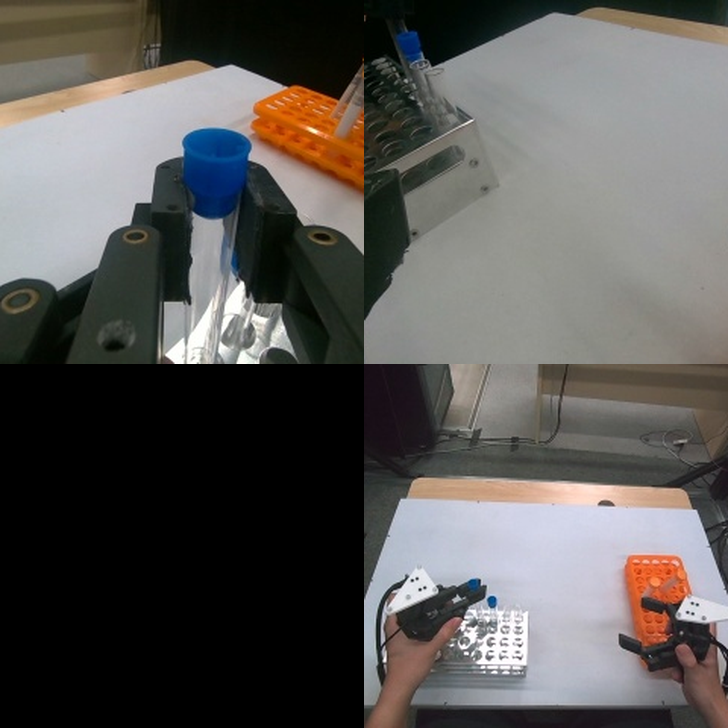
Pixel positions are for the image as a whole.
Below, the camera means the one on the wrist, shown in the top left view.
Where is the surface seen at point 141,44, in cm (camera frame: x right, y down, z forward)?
(-23.0, -78.2, 186.9)

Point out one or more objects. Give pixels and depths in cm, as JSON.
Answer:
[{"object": "tube", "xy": [214, 228], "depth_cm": 9.2}]

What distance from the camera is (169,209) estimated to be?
0.080m

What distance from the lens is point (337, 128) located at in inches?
14.82

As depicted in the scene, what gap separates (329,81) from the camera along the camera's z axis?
3.720 feet

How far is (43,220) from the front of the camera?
0.936 ft

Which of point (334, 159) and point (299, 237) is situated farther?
point (334, 159)

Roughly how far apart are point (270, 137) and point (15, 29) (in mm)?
1434

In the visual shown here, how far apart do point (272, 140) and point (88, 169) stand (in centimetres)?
23.4

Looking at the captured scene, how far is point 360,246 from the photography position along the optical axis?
0.311 meters

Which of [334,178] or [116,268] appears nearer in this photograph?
[116,268]

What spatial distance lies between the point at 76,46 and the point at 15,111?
4.462 ft

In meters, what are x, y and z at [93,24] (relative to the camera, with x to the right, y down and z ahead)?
(-0.452, -0.799, 1.659)

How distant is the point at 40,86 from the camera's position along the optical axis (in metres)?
2.032

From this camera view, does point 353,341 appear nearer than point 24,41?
Yes

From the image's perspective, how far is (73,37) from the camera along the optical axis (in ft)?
5.322

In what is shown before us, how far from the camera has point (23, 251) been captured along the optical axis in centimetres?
25.7

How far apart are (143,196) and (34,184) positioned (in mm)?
109
